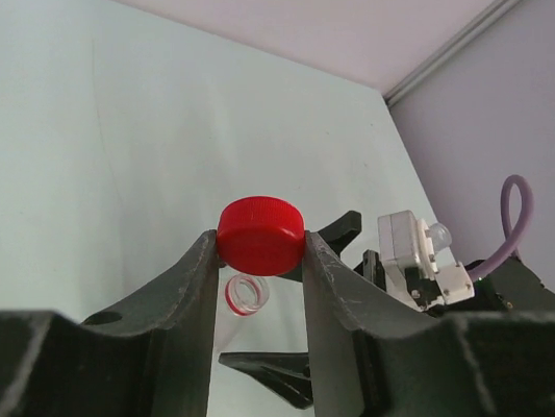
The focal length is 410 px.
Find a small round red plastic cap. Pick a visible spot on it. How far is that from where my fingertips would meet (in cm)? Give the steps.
Where the fingertips would meet: pixel (261, 244), depth ~ 14.9 cm
Small round red plastic cap: pixel (261, 228), depth ~ 13.4 cm
Forward = object depth - fingertip depth = 13.4 - 14.9 = -1.5 cm
Right of the fingertips ~ 0.0 cm
Down from the fingertips ~ -0.7 cm
Distance = sqrt(forward**2 + right**2 + down**2) = sqrt((-1.5)**2 + 0.0**2 + (-0.7)**2) = 1.7 cm
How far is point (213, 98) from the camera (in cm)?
64.1
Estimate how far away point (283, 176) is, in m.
0.642
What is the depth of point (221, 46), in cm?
72.0
